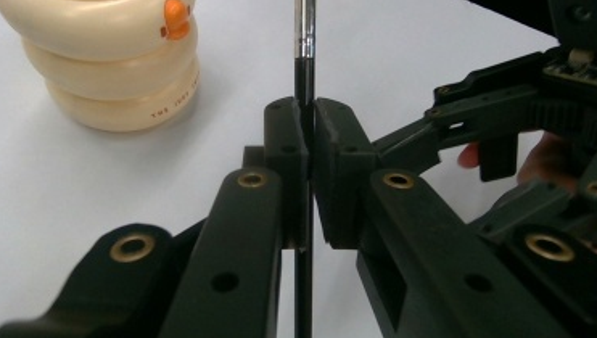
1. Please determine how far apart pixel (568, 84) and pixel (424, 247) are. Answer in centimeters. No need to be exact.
14 centimeters
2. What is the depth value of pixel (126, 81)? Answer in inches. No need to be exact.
8 inches
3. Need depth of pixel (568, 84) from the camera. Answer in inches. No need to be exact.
6 inches
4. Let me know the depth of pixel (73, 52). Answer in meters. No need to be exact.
0.17 meters
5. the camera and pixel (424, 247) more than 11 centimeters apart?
No
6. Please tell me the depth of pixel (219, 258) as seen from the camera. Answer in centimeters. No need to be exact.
6 centimeters
